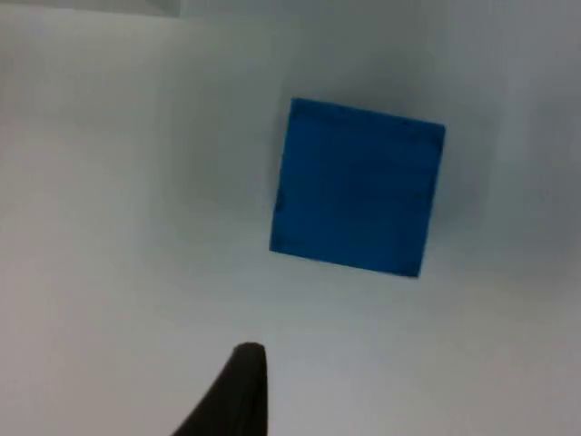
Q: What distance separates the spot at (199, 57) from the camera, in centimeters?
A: I'd estimate 22.2 centimeters.
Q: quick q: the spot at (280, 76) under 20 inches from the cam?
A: Yes
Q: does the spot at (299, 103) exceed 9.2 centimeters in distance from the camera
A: Yes
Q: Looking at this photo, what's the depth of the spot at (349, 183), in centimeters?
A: About 17.7 centimeters.
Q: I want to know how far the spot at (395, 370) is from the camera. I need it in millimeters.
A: Somewhere near 231 millimeters.
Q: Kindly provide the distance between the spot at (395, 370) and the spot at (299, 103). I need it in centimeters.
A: Around 12.0 centimeters, point to point.
